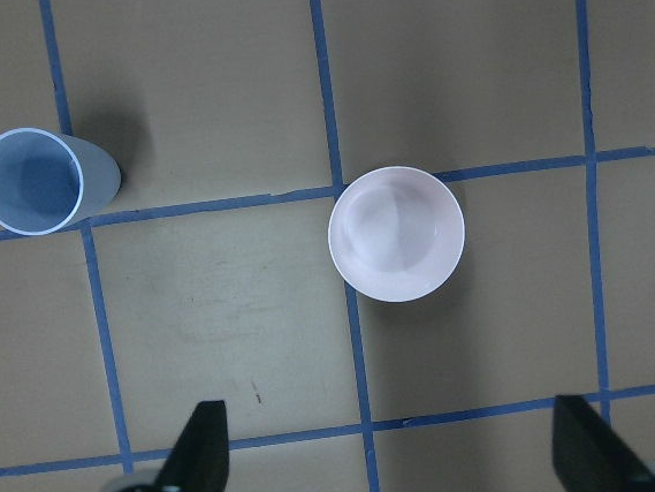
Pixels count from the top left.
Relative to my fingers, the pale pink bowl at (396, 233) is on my right.
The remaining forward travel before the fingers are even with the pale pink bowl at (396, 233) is 34.8 centimetres.
